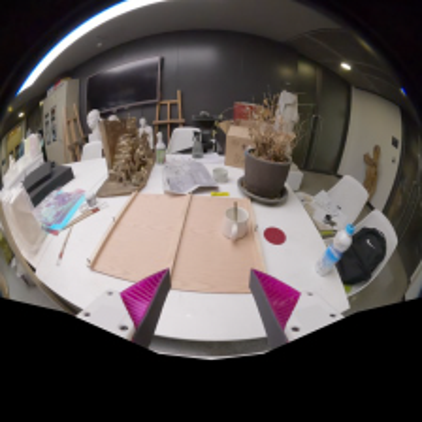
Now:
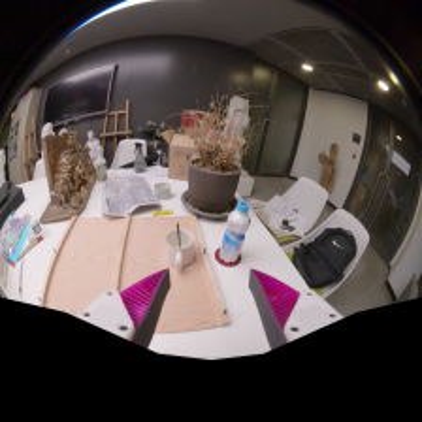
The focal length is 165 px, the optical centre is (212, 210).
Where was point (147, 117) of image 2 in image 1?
[200, 108]
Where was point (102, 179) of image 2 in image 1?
[162, 162]
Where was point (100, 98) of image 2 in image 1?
[150, 88]
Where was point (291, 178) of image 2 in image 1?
[337, 176]
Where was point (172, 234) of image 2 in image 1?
[230, 210]
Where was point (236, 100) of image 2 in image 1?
[285, 95]
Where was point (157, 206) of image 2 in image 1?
[215, 188]
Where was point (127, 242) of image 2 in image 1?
[187, 215]
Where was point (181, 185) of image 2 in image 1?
[237, 172]
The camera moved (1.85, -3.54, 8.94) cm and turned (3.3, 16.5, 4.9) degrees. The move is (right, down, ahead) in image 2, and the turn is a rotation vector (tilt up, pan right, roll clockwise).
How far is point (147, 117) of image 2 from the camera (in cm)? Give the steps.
In image 1: (200, 108)
Lens distortion: too large to triangulate
Depth by eye ≈ 208.9 cm
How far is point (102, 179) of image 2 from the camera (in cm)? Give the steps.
In image 1: (162, 162)
Lens distortion: too large to triangulate
Depth by eye ≈ 83.3 cm
